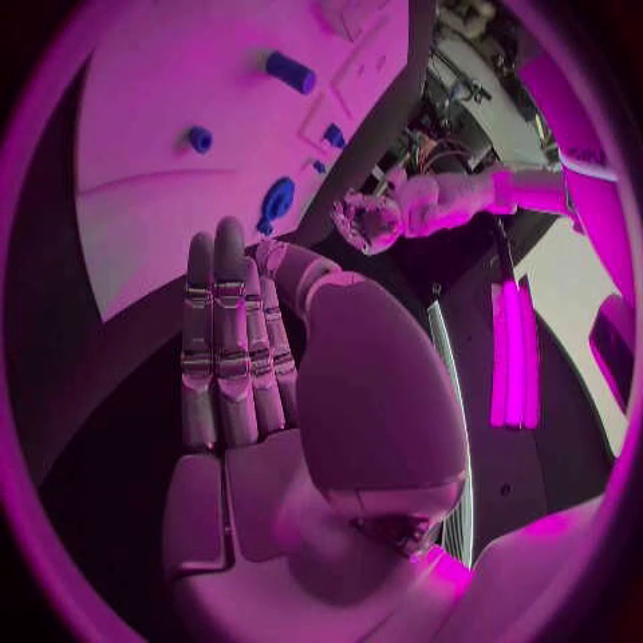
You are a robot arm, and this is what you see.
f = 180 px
[INFO] the point at (x=247, y=209) z distance from camera: 20.5 cm
[INFO] est. distance the point at (x=208, y=210) to the point at (x=247, y=209): 6.4 cm
[INFO] camera-to-point at (x=454, y=351) distance: 197.0 cm
[INFO] greater camera distance (the point at (x=315, y=127), the point at (x=208, y=210)): the point at (x=315, y=127)
[INFO] viewer distance to the point at (x=444, y=339): 222.2 cm
[INFO] farthest of the point at (x=194, y=190) and the point at (x=460, y=323): the point at (x=460, y=323)
